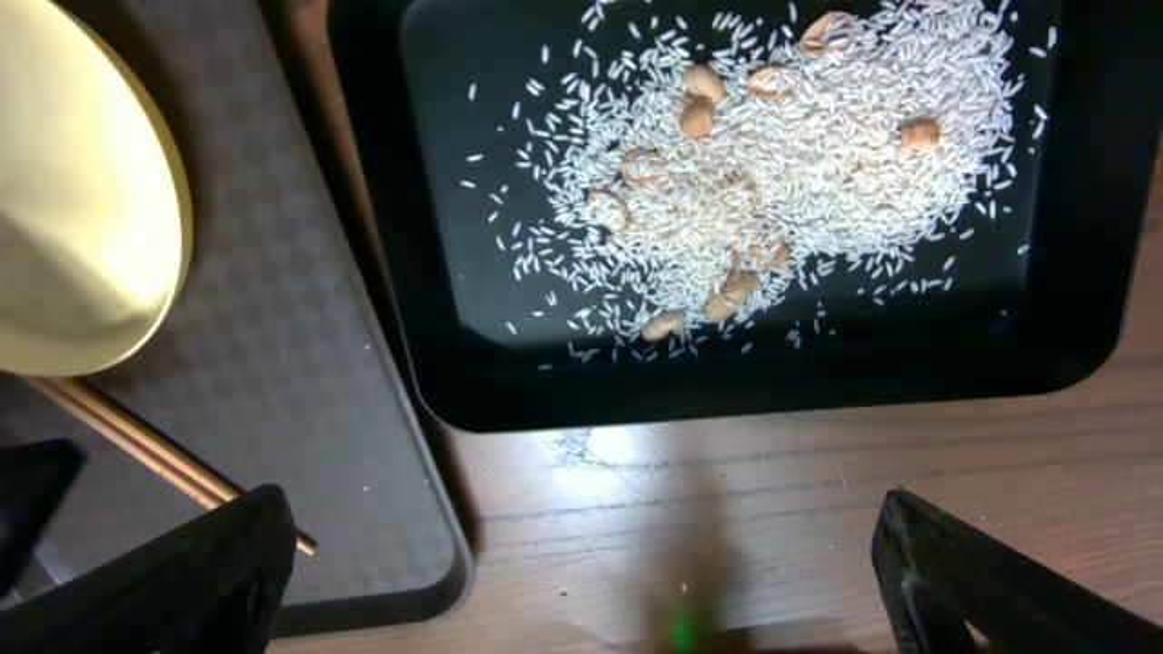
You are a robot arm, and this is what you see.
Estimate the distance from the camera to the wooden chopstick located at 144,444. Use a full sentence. The distance from the camera to the wooden chopstick located at 144,444 comes out to 32.5 centimeters.
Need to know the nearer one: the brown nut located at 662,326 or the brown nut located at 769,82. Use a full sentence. Between the brown nut located at 662,326 and the brown nut located at 769,82, the one more in the foreground is the brown nut located at 769,82.
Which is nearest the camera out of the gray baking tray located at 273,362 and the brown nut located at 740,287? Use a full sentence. Of the gray baking tray located at 273,362 and the brown nut located at 740,287, the camera is closer to the brown nut.
